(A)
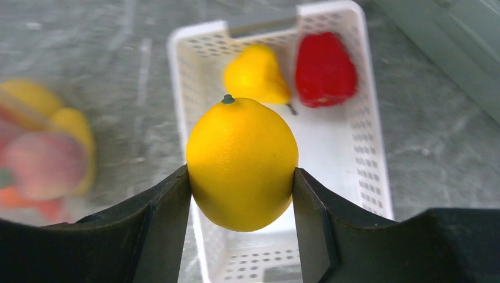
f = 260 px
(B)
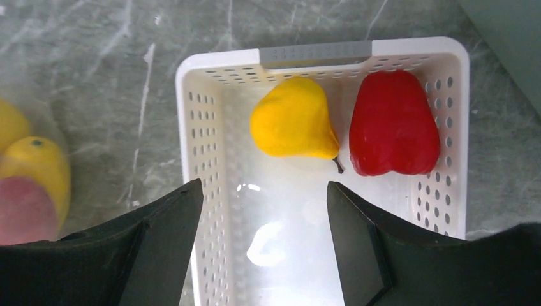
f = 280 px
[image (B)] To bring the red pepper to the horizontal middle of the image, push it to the left.
